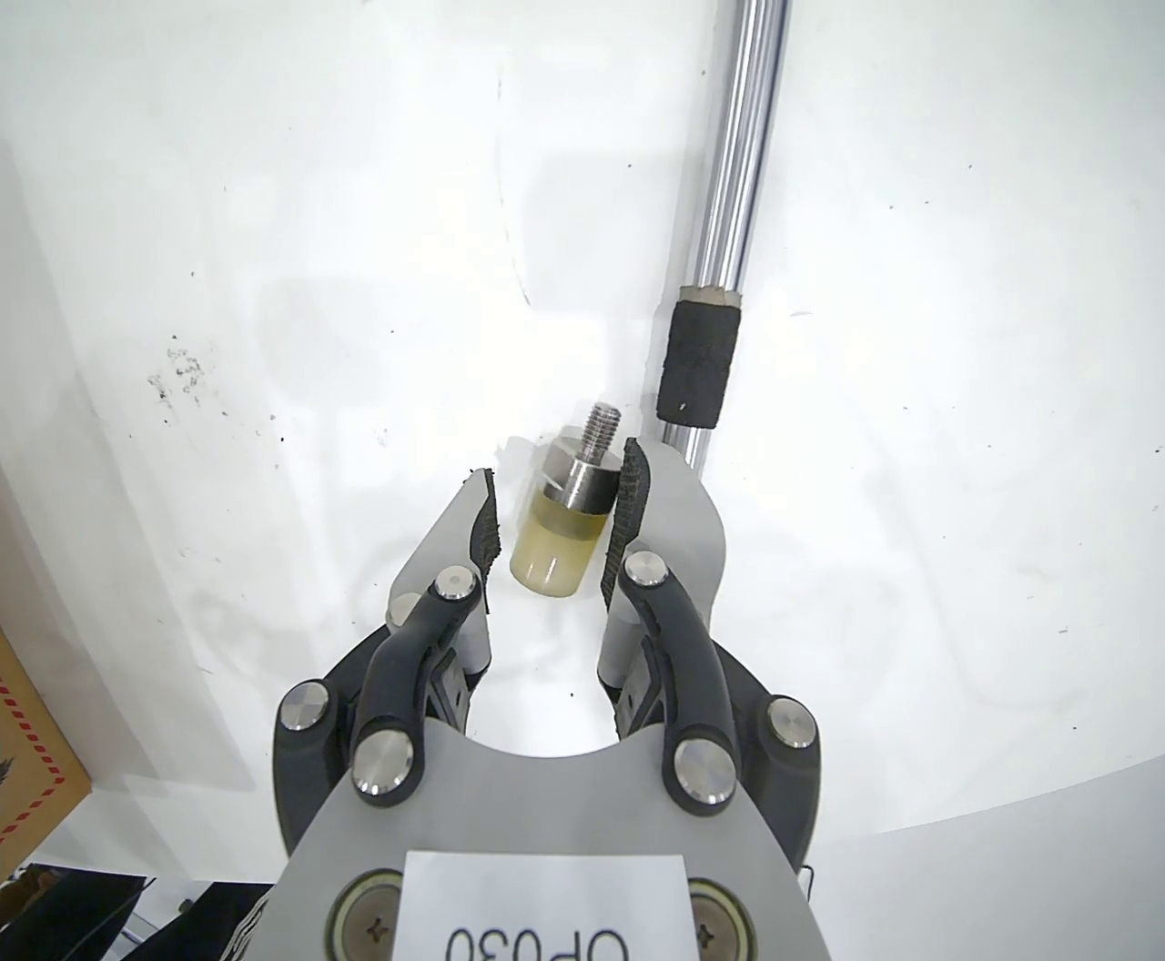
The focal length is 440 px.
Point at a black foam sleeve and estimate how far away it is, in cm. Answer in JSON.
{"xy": [699, 353], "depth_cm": 11.6}
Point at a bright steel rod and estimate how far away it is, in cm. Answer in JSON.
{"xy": [741, 135], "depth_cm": 10.5}
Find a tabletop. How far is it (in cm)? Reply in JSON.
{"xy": [274, 227], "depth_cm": 13.1}
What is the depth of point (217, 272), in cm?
13.7
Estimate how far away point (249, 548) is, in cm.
16.9
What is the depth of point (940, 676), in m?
0.159
